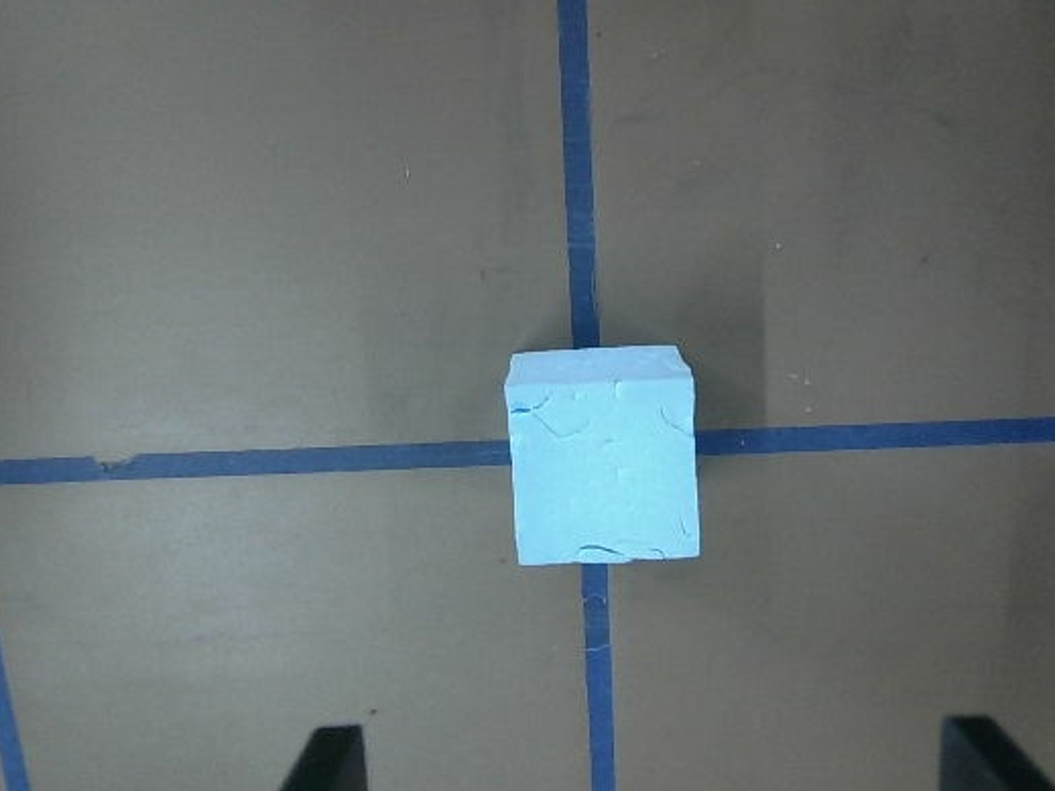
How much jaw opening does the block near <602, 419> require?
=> 5.7 centimetres
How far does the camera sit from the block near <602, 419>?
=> 29.6 centimetres
